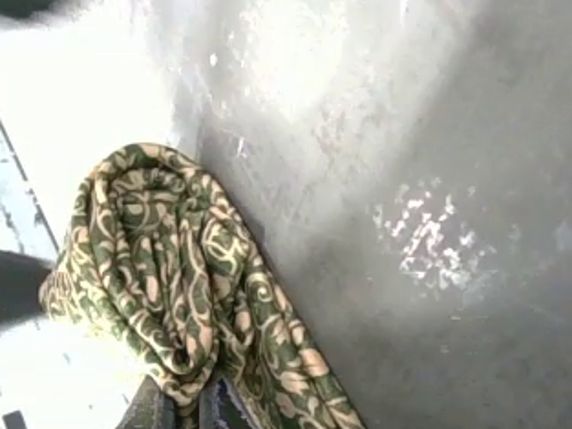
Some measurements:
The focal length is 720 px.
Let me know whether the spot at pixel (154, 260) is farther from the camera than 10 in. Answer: No.
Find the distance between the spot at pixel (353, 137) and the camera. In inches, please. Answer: The depth is 4 in.
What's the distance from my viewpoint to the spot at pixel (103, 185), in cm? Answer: Depth: 14 cm.
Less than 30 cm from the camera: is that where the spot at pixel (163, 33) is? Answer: Yes.
